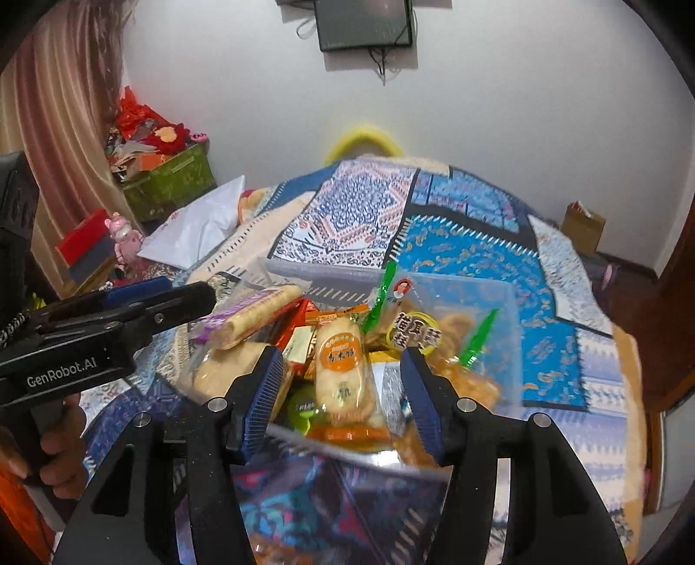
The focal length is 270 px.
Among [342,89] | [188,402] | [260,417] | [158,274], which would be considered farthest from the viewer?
[342,89]

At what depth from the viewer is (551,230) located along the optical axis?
1.218 feet

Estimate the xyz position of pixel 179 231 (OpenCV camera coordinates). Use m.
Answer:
(-0.543, -0.194, 0.781)

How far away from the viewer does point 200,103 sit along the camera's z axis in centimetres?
112.7

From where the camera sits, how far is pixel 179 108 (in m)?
1.165

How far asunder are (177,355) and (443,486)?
317 mm

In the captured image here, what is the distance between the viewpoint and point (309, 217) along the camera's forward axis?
1.324 ft

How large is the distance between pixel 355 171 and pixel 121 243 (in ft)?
2.808

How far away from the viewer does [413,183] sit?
42.1 cm

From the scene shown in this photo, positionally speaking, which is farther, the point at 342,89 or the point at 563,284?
the point at 342,89

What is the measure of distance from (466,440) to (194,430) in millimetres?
79

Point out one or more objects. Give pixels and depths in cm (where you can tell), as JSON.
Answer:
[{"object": "orange-labelled rice cracker pack", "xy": [341, 370], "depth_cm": 17.3}, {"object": "clear plastic box", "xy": [461, 283]}, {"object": "purple-labelled cracker pack", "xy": [256, 317], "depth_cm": 21.0}]

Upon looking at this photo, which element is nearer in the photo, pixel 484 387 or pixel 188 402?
pixel 484 387

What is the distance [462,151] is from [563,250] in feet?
2.936

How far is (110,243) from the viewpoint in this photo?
0.759m

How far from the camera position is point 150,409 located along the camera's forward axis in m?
0.222

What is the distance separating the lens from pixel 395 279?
21.3cm

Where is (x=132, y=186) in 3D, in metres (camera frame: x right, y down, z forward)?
(-1.170, -0.575, 1.100)
